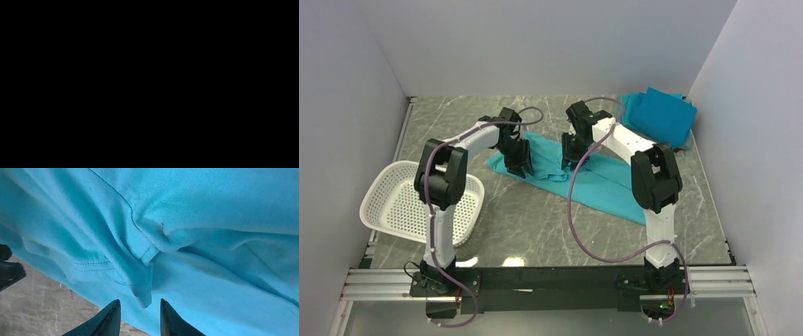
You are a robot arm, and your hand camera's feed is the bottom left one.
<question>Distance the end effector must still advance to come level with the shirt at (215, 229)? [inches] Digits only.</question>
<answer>1.2</answer>
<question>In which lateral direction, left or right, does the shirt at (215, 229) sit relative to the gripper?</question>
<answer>right</answer>
